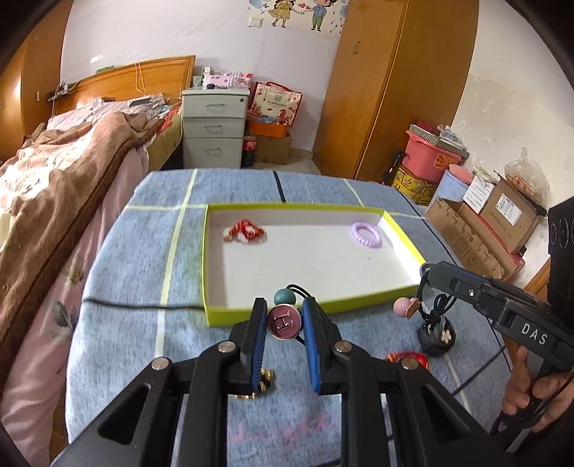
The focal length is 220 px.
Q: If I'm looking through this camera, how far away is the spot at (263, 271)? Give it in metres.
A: 0.244 m.
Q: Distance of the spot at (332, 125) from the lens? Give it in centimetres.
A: 135.8 cm.
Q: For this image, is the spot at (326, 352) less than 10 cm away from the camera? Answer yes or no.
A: Yes.
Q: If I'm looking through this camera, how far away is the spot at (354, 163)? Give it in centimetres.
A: 111.6 cm.
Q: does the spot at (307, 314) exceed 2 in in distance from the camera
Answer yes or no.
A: Yes.
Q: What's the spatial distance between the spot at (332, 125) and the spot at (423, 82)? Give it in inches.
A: 29.3 in.
